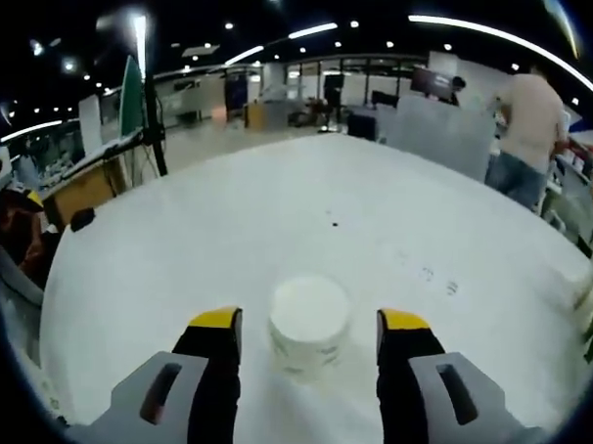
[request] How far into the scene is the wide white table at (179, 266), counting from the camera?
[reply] 0.247 meters.
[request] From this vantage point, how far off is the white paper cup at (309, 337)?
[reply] 0.102 meters.
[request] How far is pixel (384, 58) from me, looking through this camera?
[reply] 3.802 meters.
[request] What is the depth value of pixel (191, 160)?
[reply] 3.176 meters.
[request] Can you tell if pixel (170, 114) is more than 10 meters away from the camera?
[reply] No.
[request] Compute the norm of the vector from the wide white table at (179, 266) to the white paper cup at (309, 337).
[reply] 0.221 meters.
